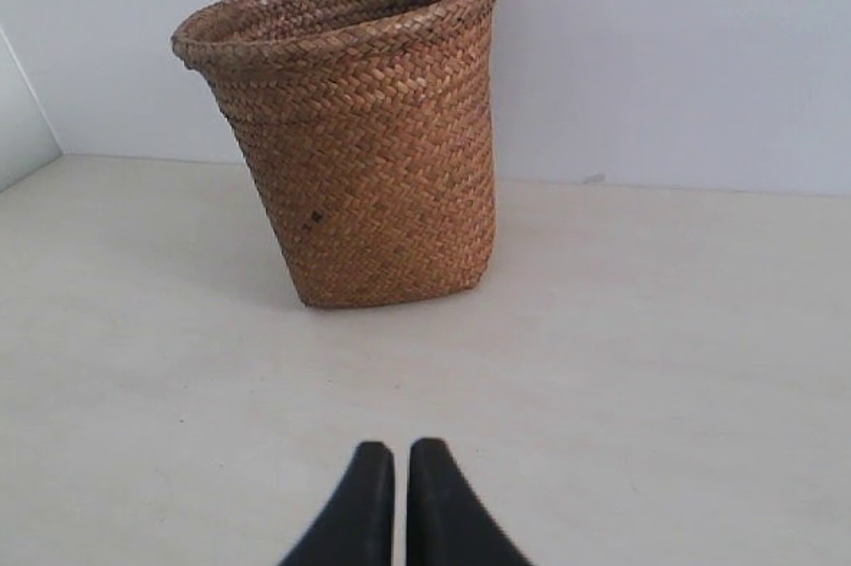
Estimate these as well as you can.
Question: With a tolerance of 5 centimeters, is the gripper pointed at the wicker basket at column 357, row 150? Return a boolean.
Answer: True

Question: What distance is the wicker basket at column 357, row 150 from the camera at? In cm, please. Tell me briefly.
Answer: Depth: 50.5 centimeters.

